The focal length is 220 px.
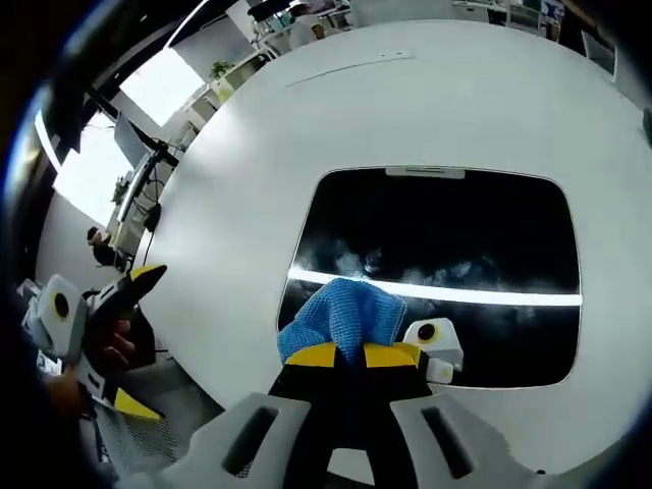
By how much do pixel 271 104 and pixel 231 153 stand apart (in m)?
0.15

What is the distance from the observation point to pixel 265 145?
288 millimetres

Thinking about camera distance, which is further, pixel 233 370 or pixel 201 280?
pixel 201 280

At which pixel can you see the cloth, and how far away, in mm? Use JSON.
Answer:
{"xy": [341, 316], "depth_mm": 103}

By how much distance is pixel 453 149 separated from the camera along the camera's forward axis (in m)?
0.16

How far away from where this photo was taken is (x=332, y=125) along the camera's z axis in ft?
0.79

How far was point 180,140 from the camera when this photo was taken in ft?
10.90

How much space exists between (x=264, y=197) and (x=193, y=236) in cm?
15.1

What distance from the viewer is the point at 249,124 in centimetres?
36.5

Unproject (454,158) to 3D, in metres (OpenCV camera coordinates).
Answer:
(0.103, -0.079, 0.158)

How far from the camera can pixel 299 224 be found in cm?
19.4

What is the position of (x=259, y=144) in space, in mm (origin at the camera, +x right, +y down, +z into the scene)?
(-127, -165, 299)

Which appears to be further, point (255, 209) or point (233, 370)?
point (255, 209)

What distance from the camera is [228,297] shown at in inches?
7.74

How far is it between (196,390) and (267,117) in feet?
1.48

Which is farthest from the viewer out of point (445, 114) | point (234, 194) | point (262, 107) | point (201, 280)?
point (262, 107)

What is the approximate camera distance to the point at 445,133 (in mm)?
172

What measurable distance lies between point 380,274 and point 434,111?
0.20 meters
